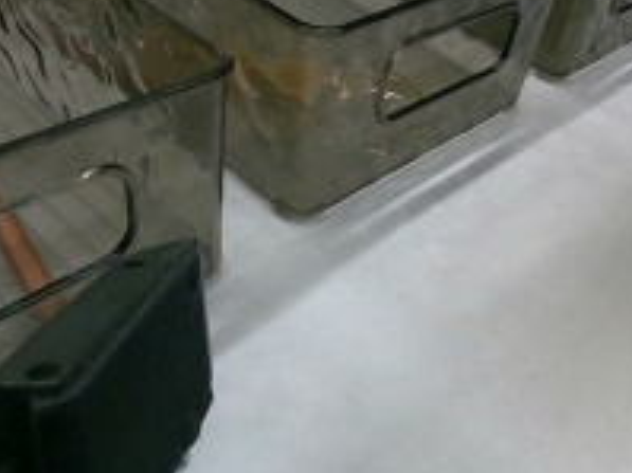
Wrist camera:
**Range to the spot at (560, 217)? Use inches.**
The depth is 11 in.

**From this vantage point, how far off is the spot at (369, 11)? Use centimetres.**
Roughly 38 cm from the viewpoint.

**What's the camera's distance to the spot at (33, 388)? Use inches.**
Close to 3 in.

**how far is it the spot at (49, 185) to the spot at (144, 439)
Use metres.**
About 0.09 m apart.

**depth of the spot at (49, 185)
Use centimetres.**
It's 16 cm away.

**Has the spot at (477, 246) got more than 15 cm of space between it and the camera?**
Yes

